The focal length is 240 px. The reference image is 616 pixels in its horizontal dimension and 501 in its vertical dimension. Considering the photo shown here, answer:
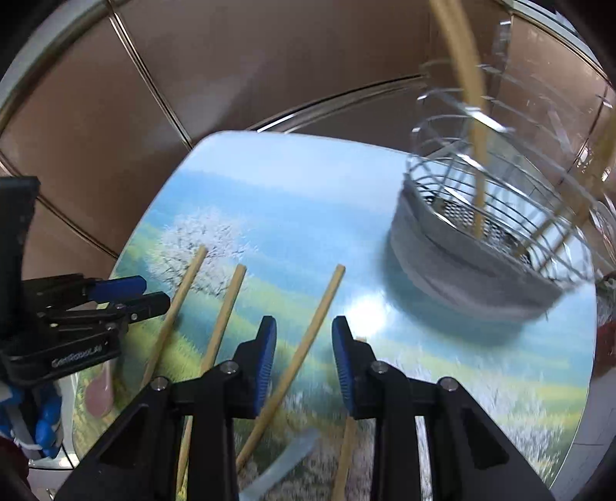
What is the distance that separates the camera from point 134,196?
316 millimetres

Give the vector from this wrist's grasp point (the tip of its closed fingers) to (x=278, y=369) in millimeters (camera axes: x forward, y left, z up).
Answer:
(29, 20, -43)

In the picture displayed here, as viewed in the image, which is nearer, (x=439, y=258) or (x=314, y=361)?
(x=439, y=258)

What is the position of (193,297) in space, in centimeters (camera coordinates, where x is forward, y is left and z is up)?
(19.3, 10.0, -3.4)

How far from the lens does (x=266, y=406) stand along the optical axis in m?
0.146

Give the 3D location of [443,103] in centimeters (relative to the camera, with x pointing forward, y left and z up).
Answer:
(50.5, -41.8, 47.0)

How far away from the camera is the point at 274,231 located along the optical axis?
20.8cm

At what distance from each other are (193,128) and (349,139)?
0.331 metres

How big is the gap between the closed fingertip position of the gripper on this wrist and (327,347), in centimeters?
4.2

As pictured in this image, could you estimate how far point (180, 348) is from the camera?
6.87 inches

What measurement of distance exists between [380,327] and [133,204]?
0.417m

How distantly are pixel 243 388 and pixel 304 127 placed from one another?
0.433 meters

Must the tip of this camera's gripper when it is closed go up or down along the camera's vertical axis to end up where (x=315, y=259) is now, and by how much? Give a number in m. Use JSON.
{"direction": "up", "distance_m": 0.037}

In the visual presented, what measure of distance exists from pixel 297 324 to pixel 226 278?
74 millimetres

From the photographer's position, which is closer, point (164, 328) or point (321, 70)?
point (164, 328)

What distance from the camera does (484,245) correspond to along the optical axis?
0.316 feet

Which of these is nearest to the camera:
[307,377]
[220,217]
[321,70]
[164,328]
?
[307,377]

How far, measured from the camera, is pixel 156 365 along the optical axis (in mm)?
170

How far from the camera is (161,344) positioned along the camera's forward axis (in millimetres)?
178

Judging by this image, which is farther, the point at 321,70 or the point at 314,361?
the point at 321,70

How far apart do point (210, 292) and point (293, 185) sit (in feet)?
0.425

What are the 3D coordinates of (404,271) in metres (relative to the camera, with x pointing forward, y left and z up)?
(0.173, -0.077, -0.010)

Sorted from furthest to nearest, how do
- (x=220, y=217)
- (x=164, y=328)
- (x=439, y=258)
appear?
(x=220, y=217)
(x=164, y=328)
(x=439, y=258)

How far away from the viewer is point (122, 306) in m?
0.110

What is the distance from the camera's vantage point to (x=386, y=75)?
36.7 centimetres

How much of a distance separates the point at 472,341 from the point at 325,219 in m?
0.161

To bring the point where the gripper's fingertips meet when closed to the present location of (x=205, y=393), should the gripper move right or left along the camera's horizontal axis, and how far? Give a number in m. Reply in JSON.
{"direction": "left", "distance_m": 0.033}
